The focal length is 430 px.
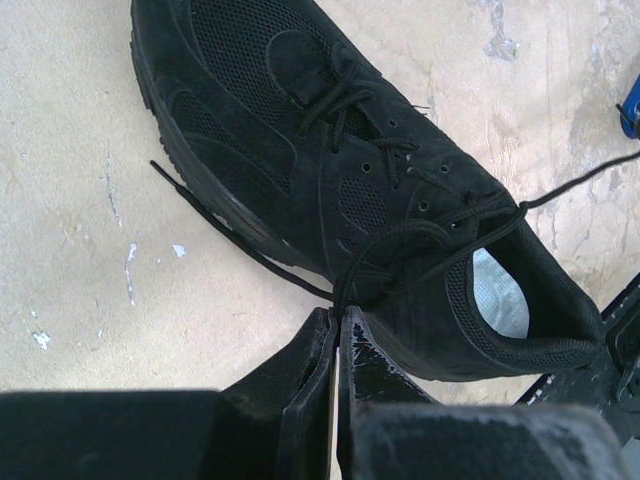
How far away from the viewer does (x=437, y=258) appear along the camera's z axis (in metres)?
0.179

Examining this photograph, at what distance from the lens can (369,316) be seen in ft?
0.736

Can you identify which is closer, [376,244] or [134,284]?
[376,244]

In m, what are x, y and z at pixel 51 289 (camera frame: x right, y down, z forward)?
(-0.123, 0.023, 0.210)

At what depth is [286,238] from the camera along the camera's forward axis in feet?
0.681

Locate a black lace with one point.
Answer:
(371, 250)

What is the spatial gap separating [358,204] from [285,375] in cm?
11.2

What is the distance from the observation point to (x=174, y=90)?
7.34 inches

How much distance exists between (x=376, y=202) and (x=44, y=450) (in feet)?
0.530

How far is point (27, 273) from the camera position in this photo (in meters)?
0.206

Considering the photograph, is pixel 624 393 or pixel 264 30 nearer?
pixel 264 30

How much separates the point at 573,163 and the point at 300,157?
10.80 inches

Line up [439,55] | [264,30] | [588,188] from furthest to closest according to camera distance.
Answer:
1. [588,188]
2. [439,55]
3. [264,30]

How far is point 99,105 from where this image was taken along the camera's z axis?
216 millimetres

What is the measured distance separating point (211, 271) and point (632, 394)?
15.16 inches

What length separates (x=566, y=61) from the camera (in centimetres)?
33.8

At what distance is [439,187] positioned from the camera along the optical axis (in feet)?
0.569

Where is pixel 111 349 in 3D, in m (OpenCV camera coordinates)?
(-0.101, 0.053, 0.219)
